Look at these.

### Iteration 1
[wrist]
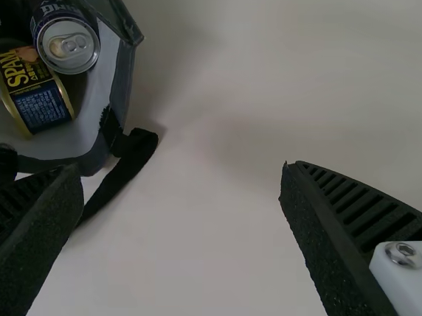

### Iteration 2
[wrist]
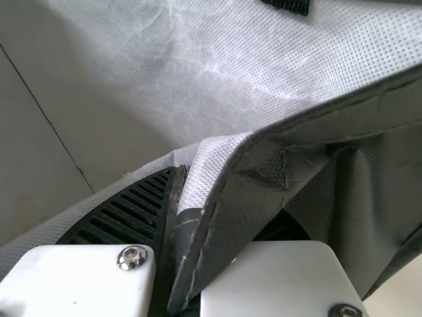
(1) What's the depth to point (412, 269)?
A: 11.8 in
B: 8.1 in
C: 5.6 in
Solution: A
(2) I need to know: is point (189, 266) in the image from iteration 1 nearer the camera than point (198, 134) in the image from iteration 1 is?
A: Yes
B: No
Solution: A
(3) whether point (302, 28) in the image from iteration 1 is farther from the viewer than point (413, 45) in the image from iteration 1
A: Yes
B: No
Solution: A
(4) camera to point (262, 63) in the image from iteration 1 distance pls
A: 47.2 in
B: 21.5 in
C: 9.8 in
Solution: C
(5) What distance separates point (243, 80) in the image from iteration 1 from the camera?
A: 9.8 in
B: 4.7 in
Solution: A
